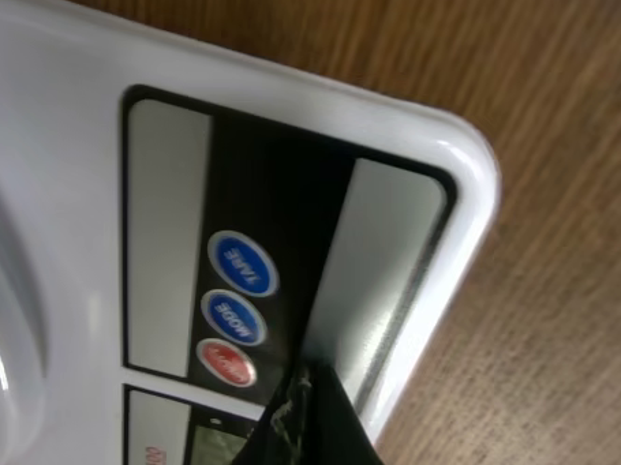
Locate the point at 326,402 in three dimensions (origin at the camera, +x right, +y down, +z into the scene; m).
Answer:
(0.003, 0.029, 0.076)

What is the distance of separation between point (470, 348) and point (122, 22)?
9.5cm

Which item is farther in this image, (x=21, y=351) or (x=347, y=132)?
(x=21, y=351)

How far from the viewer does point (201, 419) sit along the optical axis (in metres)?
0.111

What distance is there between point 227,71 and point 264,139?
0.012 meters

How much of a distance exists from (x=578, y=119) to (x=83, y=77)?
82 mm

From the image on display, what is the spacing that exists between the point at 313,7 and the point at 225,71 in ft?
0.073

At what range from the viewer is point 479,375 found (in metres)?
0.103

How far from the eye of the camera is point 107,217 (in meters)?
0.086

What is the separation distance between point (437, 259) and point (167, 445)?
92 mm

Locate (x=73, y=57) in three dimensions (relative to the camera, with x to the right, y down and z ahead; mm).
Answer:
(-38, -28, 72)

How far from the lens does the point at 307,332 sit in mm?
90

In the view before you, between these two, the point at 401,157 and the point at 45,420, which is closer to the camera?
the point at 401,157

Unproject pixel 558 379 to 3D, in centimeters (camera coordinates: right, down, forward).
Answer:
(5.5, 3.3, 9.7)

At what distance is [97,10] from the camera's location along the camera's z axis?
0.090m

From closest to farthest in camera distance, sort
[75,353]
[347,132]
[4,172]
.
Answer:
[347,132]
[4,172]
[75,353]

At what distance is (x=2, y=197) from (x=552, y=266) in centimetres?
11.1

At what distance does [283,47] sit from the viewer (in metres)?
0.082

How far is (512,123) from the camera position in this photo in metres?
0.076

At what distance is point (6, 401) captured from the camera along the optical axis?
10.7 centimetres

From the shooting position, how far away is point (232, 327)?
0.093 metres

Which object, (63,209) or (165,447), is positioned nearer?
(63,209)

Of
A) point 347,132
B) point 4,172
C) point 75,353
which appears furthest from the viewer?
point 75,353
